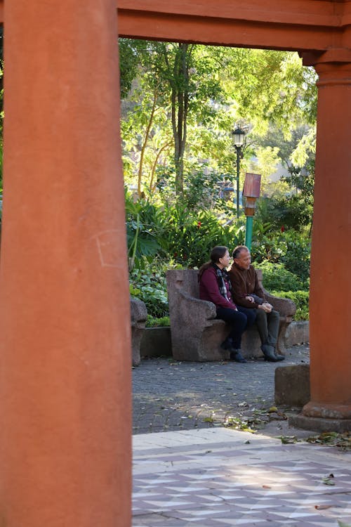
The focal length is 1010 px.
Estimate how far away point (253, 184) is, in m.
14.984
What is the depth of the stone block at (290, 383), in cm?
845.3
